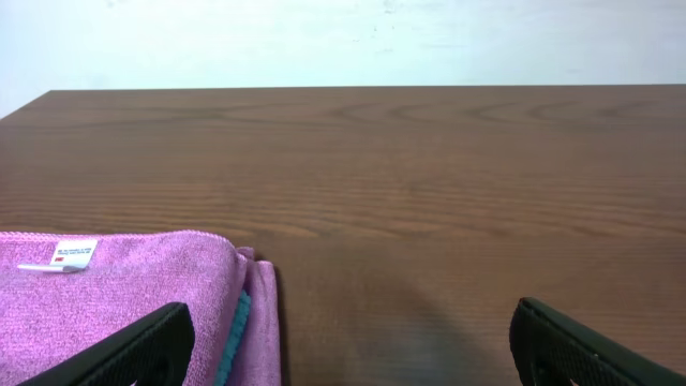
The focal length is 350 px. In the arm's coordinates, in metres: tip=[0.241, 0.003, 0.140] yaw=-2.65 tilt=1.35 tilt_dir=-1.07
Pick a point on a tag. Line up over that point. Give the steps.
Tag: pixel (68, 255)
Spot straight below the gripper: below the picture
Offset right in the picture ≈ -0.159 m
Offset up in the picture ≈ 0.078 m
Picture right, in the arm's axes = (cos(yaw), sin(yaw)) = (cos(-2.65), sin(-2.65)) = (-0.882, -0.472)
Picture up, in the arm's axes = (-sin(yaw), cos(yaw)) = (0.472, -0.882)
Move = offset right × picture right + offset up × picture up = -0.159 × (-0.882, -0.472) + 0.078 × (0.472, -0.882) = (0.177, 0.006) m
New position = tip + move = (0.241, 0.003) + (0.177, 0.006) = (0.418, 0.009) m
Distance to move = √(0.177² + 0.006²) = 0.177 m
Already lined up (within 0.02 m)? 0.177 ≥ 0.02, so no
